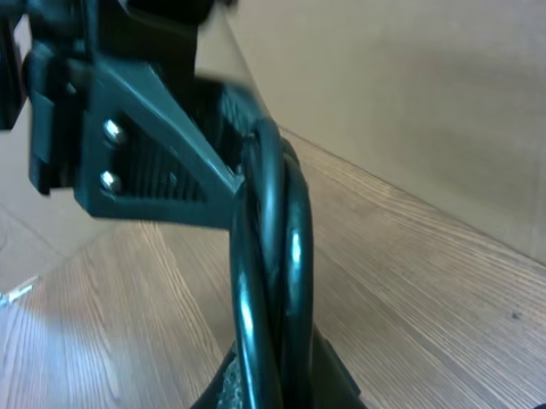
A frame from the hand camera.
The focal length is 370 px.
The distance from the camera to pixel (514, 318) is 39.7 centimeters.
Looking at pixel (75, 65) and pixel (398, 277), the camera sits closer to pixel (75, 65).
The camera's distance to pixel (400, 47) comes out to 40.4 centimeters.
Pixel (431, 180) and pixel (435, 36) differ in depth, and the closer of them is pixel (435, 36).
distance from pixel (400, 47) to pixel (356, 295) is roughly 32.0 centimeters
The camera is separated from pixel (356, 295) by 50.4 centimeters.
From pixel (435, 36) to pixel (75, 65) it is 33.4 centimeters.
The 3D distance between pixel (514, 318) and pixel (431, 180) comes to 20.5 centimeters.
